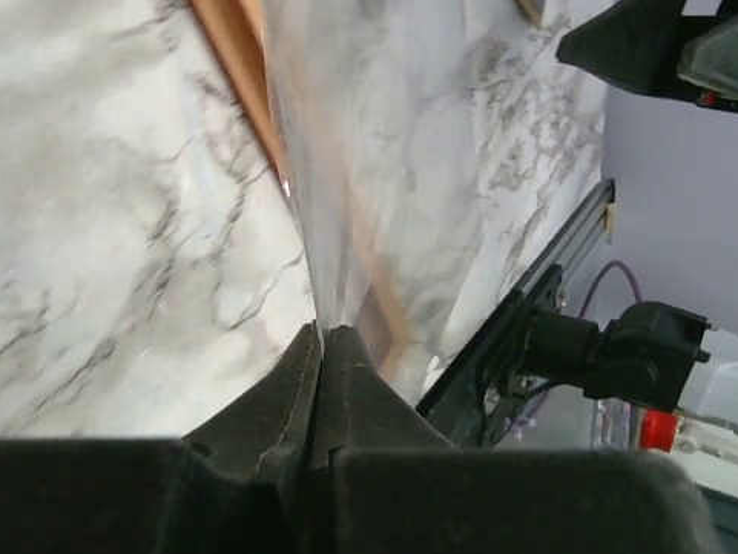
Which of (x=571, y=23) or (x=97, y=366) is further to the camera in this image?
(x=571, y=23)

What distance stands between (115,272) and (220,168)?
0.057m

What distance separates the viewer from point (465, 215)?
1.391ft

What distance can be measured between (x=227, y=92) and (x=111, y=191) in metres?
0.060

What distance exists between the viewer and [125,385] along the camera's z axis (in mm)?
210

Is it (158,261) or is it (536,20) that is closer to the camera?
(158,261)

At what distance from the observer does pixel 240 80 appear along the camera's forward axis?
0.219 metres

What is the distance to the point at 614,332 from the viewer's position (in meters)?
0.513

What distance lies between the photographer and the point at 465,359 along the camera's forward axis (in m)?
0.480

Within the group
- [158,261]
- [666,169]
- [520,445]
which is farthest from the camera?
[666,169]

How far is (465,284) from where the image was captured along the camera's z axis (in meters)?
0.448

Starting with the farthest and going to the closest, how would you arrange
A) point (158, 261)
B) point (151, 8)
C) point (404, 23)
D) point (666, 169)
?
point (666, 169) > point (404, 23) > point (158, 261) > point (151, 8)

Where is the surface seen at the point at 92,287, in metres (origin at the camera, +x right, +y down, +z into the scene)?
(-0.089, 0.003, 0.191)

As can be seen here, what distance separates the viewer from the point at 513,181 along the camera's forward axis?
1.609ft

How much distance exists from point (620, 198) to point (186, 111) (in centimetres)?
68.5

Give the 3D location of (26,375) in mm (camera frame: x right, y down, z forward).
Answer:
(-103, 30, 178)

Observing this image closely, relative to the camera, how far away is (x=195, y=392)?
239mm

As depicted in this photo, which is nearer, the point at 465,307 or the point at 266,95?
the point at 266,95

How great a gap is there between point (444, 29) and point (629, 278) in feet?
1.896

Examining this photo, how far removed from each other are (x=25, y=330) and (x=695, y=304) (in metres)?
0.812

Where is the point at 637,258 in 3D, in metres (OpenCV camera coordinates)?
(0.357, -0.025, 0.803)

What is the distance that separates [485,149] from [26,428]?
1.117ft

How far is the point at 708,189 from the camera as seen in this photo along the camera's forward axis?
2.333 feet
